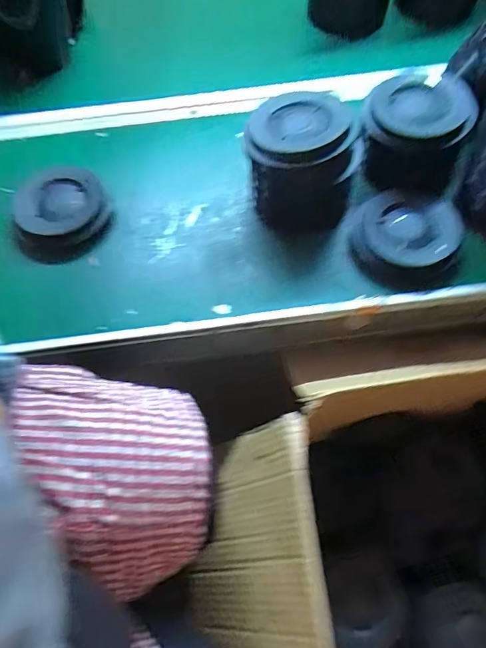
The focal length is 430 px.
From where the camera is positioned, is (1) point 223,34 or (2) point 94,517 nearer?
(2) point 94,517

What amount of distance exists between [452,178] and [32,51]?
2.307 ft

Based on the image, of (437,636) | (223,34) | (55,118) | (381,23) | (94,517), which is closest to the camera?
(94,517)

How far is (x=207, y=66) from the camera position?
1.20 metres

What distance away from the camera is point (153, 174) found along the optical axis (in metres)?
0.55

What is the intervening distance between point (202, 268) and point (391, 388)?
0.836 feet

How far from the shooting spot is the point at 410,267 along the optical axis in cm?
47.9

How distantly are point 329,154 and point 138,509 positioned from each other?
0.37 meters

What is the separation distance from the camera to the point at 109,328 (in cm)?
47.5

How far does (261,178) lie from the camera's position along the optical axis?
49.5cm

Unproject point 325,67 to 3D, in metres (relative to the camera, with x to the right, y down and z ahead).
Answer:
(0.149, -0.460, 0.773)

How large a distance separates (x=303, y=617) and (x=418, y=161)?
498mm

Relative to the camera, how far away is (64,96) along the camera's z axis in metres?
0.84

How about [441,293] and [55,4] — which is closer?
[441,293]

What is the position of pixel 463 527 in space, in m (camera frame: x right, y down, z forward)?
(0.292, 0.269, 0.571)

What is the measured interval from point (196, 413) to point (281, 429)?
0.13 m

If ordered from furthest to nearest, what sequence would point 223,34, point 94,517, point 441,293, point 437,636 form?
point 223,34 → point 437,636 → point 441,293 → point 94,517

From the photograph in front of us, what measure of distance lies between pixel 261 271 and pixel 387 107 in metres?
0.25

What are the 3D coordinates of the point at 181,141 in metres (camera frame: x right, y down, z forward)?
(-0.083, -0.245, 0.578)

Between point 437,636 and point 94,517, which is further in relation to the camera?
point 437,636

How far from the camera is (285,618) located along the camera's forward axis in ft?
1.32

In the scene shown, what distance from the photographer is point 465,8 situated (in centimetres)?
69.1

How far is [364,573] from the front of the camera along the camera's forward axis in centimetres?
57.6
